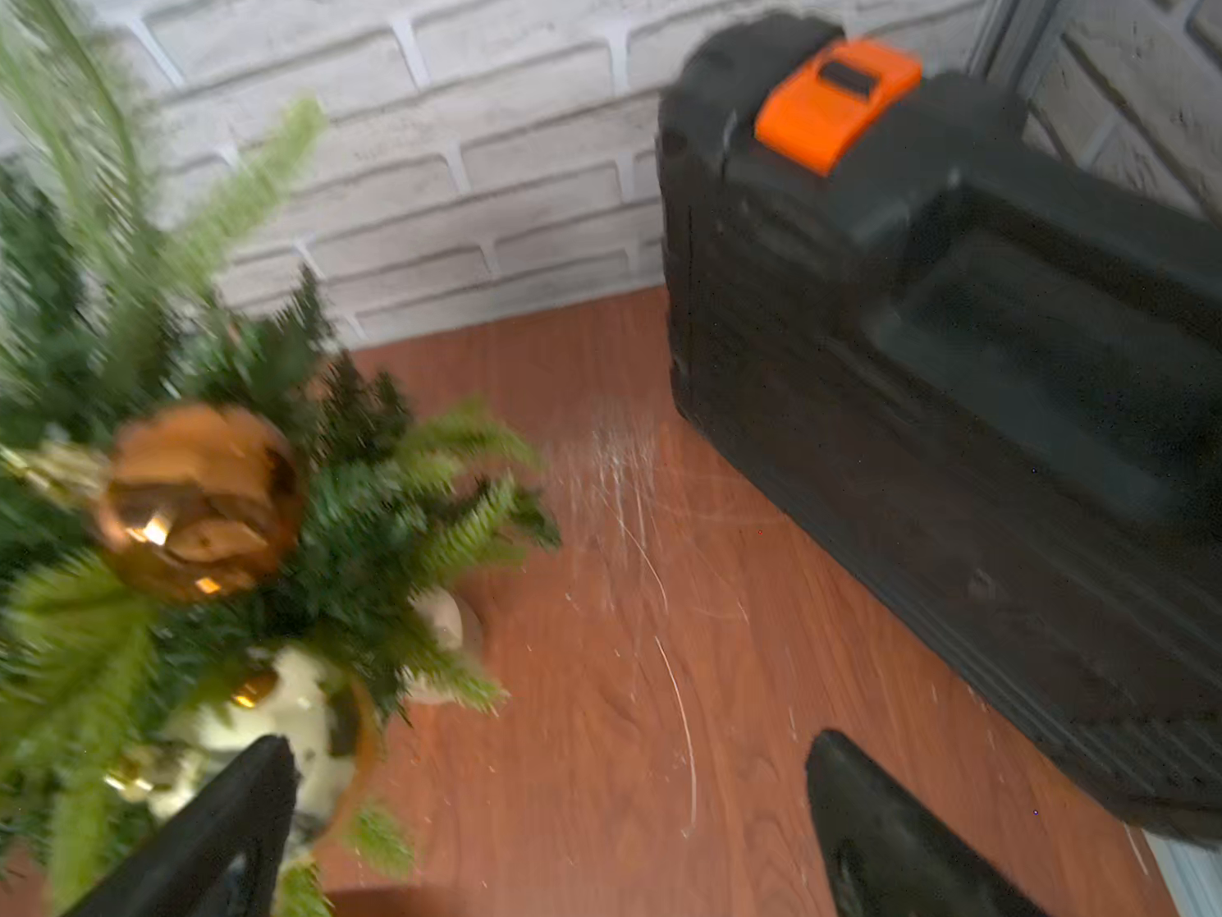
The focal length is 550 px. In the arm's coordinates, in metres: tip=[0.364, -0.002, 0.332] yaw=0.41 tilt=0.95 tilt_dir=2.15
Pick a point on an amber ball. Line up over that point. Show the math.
Amber ball: at (198, 510)
Spot straight below the gripper: (665, 758)
Error right in the image ≈ -0.100 m
Error up in the image ≈ 0.056 m
Image right, in the arm's axes = (cos(yaw), sin(yaw)) = (cos(0.41), sin(0.41)) = (0.917, 0.399)
Image up, in the arm's axes = (-sin(yaw), cos(yaw)) = (-0.399, 0.917)
Move = error right × image right + error up × image up = -0.100 × (0.917, 0.399) + 0.056 × (-0.399, 0.917) = (-0.114, 0.011) m
Goal = tip + move = (0.364, -0.002) + (-0.114, 0.011) = (0.250, 0.009) m
Distance to move = √((-0.114)² + 0.011²) = 0.115 m
Already lined up (within 0.02 m)? 0.115 ≥ 0.02, so no
